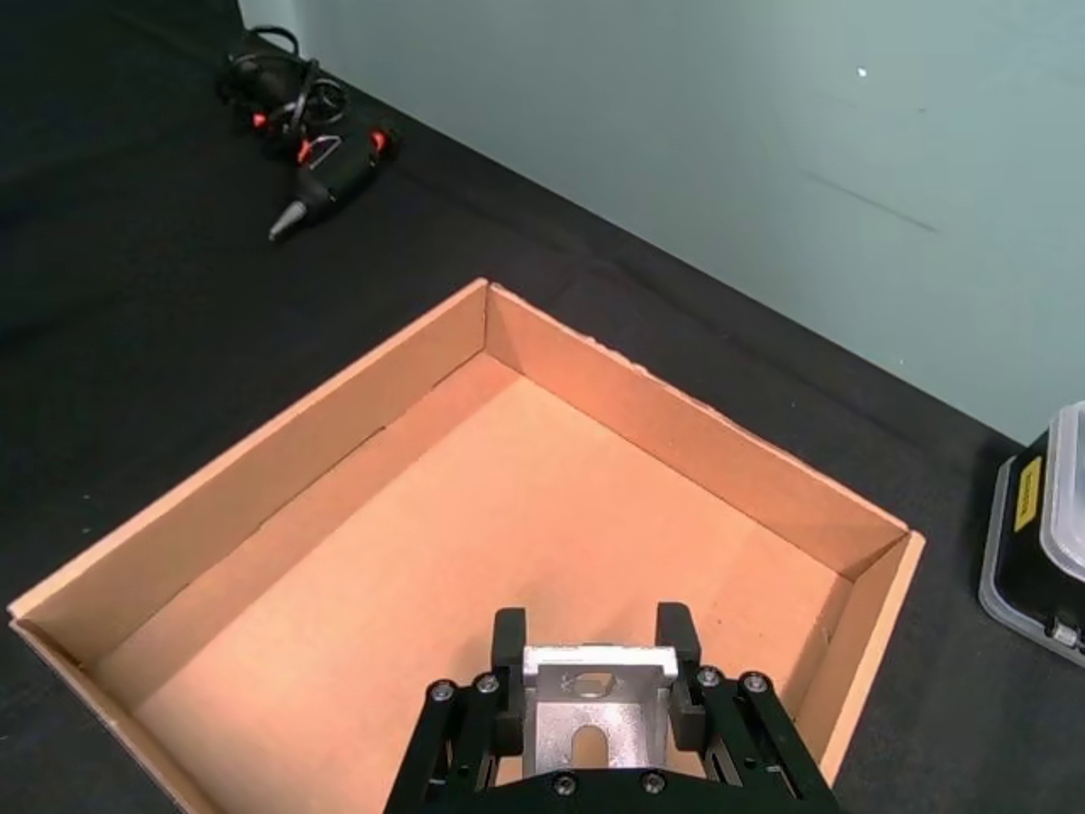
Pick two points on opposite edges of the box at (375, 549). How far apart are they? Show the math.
Physical size ≈ 26.3 cm
Opposite edges: (59, 572), (887, 514)
Size in pixels = sqrt((887 - 59)^2 + (572 - 514)^2) = 830 px
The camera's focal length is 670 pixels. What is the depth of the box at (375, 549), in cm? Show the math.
Depth = focal length * physical size / size in pixels = 670 * 26.3 / 830 = 21.2 cm
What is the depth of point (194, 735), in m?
0.196
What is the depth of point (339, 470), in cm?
26.3
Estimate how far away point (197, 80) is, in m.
0.454
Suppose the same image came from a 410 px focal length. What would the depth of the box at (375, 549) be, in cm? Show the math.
Depth = focal length * physical size / size in pixels = 410 * 26.3 / 830 = 13.0 cm
